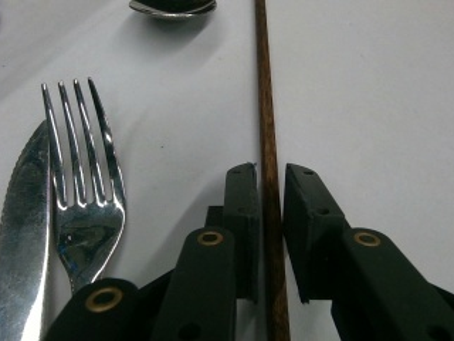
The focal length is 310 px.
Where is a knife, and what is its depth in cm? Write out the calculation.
Location: (24, 235)
Opposite edges: (0, 229), (48, 233)
Span in the image = √((48 - 0)² + (233 - 229)²) = 48 px
Physical span ≈ 1.4 cm
Distance = focal length · physical span / span in the image = 310 · 1.4 / 48 = 9.0 cm
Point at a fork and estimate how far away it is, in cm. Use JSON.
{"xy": [88, 223], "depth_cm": 10.1}
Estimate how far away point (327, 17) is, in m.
0.157
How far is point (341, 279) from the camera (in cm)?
6.6
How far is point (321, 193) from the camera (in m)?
0.080
